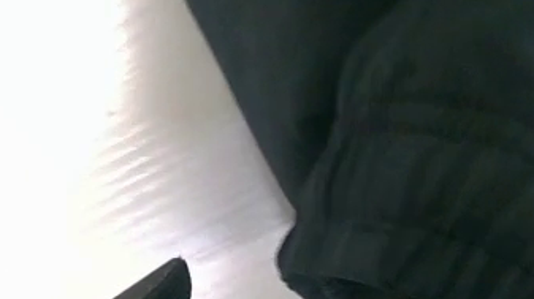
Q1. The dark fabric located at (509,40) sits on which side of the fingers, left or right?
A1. right

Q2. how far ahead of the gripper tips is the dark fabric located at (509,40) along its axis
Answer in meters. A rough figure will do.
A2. 0.02 meters

